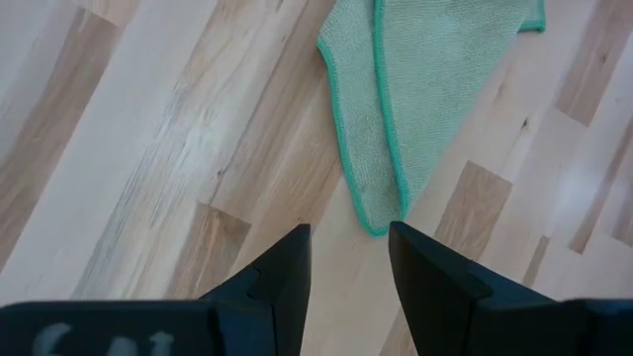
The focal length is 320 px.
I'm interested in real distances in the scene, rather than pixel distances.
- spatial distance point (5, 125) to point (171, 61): 11.0 centimetres.
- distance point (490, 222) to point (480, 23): 15.9 centimetres.
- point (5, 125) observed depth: 20.1 centimetres.
